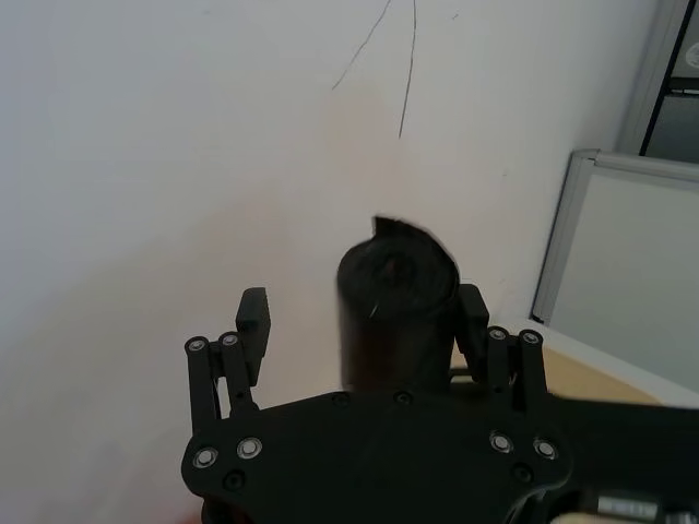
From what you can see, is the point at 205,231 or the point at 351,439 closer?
the point at 351,439

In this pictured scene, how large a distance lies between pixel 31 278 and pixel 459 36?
0.31 m

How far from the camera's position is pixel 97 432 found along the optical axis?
0.23 m

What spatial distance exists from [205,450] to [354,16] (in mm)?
235

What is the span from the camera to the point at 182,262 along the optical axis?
0.739 feet

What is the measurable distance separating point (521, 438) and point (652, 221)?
0.61 metres

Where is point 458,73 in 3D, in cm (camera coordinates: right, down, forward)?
(8.5, -14.4, 33.9)

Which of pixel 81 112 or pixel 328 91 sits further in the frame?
pixel 328 91

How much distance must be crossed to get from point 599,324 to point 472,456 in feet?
2.22

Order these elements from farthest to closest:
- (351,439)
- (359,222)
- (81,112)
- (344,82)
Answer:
(359,222), (344,82), (81,112), (351,439)

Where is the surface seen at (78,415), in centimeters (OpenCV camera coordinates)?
(-13.8, 8.1, 21.6)

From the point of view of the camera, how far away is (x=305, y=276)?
0.973 ft

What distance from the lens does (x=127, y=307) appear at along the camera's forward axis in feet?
0.70

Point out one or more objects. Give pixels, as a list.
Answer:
- bag (395,311)

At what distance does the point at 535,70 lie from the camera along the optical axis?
438 millimetres

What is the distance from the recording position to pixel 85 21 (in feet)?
0.52

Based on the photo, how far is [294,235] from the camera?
0.28 m

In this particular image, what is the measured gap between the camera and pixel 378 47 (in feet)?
0.88
